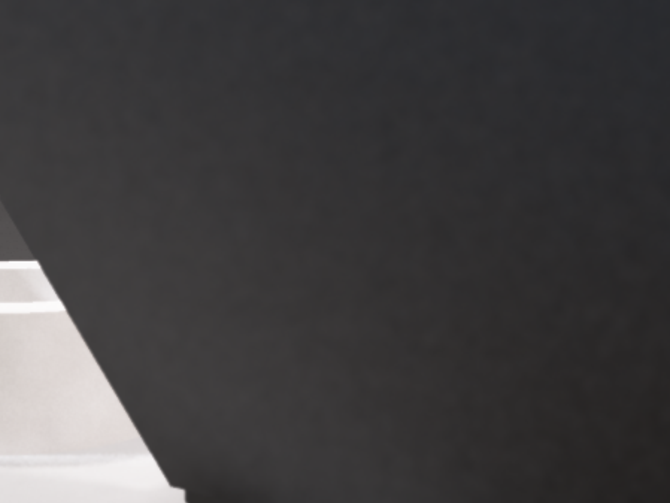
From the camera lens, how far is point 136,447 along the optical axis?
0.547 m

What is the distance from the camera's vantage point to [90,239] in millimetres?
406

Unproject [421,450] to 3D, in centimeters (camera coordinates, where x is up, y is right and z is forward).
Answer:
(-4.9, 2.1, 39.4)

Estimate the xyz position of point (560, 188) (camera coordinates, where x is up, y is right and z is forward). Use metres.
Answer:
(0.012, 0.043, 0.305)

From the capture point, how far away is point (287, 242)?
0.363 m

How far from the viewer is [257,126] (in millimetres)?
340

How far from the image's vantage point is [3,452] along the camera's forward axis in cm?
53.5

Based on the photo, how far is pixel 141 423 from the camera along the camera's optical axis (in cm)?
46.0

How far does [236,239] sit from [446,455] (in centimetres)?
7.5

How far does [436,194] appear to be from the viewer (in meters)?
0.325

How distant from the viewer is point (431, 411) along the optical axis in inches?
14.94

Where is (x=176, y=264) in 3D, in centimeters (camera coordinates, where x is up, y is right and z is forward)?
(-0.3, -3.8, 39.3)

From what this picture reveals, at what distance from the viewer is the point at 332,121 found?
0.326 meters
